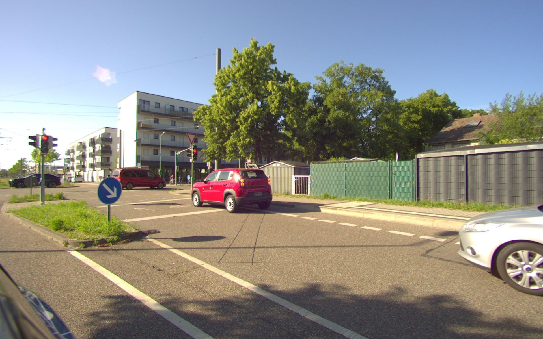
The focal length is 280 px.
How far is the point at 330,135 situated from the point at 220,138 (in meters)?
10.3

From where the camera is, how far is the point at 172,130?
55.0 m

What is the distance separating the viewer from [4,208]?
11434mm

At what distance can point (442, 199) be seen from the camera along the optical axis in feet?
33.3

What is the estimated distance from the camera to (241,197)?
962 cm

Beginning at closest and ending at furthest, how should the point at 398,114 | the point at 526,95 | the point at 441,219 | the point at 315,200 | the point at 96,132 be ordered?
the point at 441,219
the point at 315,200
the point at 526,95
the point at 398,114
the point at 96,132

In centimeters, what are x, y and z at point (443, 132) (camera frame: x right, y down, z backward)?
(2040, -406, -3266)

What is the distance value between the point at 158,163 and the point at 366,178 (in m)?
45.9

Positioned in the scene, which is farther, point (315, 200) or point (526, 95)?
point (526, 95)

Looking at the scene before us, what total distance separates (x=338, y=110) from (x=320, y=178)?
1303 cm

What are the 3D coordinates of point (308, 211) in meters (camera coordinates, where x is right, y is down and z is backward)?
(1.44, 1.45, -9.83)

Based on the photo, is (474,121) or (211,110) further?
(474,121)

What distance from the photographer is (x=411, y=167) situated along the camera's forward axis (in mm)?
11087

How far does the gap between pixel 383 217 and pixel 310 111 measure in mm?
20047

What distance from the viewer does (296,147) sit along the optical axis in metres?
27.1

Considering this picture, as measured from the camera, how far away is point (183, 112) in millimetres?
54686

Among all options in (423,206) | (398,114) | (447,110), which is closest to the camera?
(423,206)

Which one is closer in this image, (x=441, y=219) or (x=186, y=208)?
(x=441, y=219)

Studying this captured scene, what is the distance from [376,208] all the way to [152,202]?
10.4 meters

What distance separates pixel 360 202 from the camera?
10.6 metres

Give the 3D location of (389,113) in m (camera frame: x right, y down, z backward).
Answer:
(12.17, -5.32, -28.12)

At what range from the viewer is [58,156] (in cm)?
6299

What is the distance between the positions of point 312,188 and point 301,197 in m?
1.28
